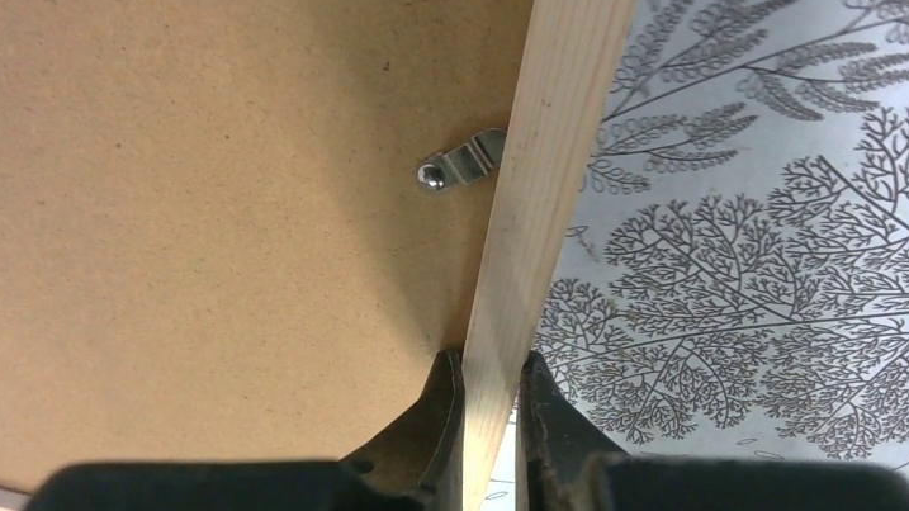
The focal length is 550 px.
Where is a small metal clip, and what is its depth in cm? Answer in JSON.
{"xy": [455, 168], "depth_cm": 11.6}
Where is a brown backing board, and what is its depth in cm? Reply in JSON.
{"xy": [216, 269], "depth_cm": 14.4}
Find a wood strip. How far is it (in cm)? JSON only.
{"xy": [582, 13], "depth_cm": 9.4}
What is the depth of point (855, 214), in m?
0.116
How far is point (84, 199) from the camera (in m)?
0.136
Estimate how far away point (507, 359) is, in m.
0.139
